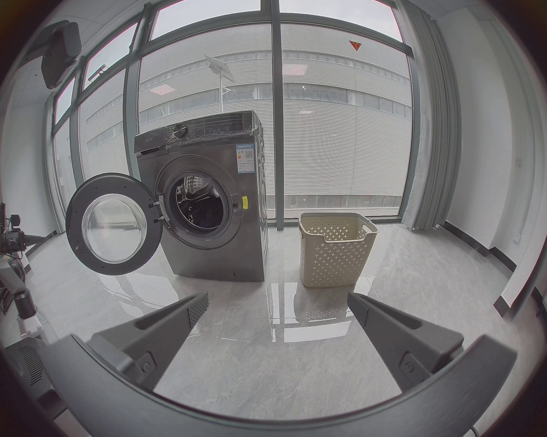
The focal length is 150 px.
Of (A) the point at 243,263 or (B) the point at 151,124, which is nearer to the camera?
(A) the point at 243,263

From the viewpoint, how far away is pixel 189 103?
3.358 feet

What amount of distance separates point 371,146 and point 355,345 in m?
1.506

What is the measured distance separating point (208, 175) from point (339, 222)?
0.737 m

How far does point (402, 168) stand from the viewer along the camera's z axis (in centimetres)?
123.5

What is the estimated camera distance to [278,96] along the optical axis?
91.8 cm

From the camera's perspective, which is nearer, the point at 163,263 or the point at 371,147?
the point at 163,263

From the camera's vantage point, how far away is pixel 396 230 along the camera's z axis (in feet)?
4.199

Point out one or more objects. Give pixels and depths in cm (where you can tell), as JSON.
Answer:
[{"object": "basket", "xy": [334, 248], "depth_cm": 63.1}, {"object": "machine", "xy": [210, 199]}, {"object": "curtain", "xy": [436, 113]}]

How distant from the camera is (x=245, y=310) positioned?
2.110 feet

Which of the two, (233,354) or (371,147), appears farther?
(371,147)

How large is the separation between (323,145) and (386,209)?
3.399 ft

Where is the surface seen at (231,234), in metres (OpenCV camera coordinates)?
(-0.191, 0.071, 0.674)

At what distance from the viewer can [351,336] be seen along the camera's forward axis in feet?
1.576

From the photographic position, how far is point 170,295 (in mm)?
684

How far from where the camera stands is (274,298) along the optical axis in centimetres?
71.1

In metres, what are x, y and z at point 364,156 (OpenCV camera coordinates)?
(0.852, -0.577, 1.203)

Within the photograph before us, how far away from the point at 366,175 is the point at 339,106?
683mm
